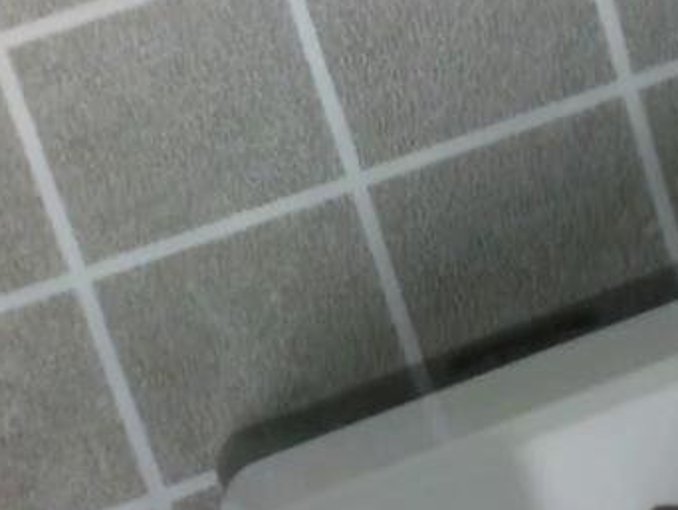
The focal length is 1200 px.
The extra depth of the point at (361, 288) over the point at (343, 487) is 6.5 cm.
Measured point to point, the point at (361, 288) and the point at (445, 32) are 4.2 cm apart.
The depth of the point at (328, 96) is 19.1 cm.
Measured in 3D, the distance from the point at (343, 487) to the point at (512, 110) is 8.6 cm.
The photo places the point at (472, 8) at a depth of 19.3 cm.
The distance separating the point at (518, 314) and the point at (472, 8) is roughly 4.8 cm.
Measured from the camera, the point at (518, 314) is 19.5 cm away.
